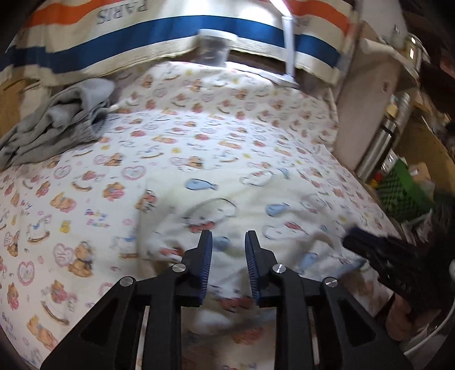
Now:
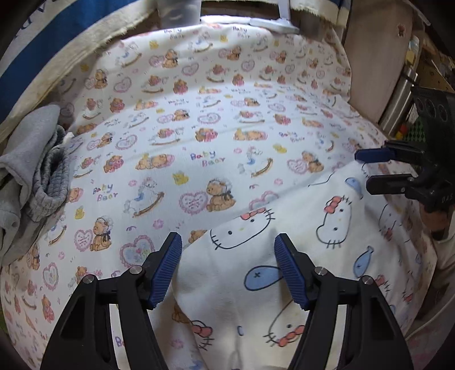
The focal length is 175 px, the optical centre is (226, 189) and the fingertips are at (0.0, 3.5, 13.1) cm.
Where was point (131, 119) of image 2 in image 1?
[157, 116]
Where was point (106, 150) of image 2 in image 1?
[135, 126]
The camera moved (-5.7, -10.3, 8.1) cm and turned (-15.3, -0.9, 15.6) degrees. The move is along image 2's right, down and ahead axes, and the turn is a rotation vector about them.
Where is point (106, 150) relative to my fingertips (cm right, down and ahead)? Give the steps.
Same point in image 1: (135, 126)
Lens distortion: noticeable, but triangulation still works here
Corrected for the turn = (135, 126) rotated by (15.3, 0.9, -15.6) degrees = (106, 99)
Disparity in y = 99 − 150 = -51 px
Pixels from centre = 99 − 189 = -90 px
Depth = (focal length × move down − pixels from centre × move ahead) / disparity = (175 × (-10.3) − (-90) × 8.1) / (-51) = (-1802.5 − (-729)) / (-51) = -1073.5 / (-51) = 21.0 cm
Right of the camera ≈ -17.8 cm
Down from the camera ≈ -5.8 cm
Offset = (right, down, depth) − fingertips = (-17.8, -5.8, 21.0) − (0.0, 3.5, 13.1) = (-17.8, -9.3, 7.9) cm
Between the fingers? no
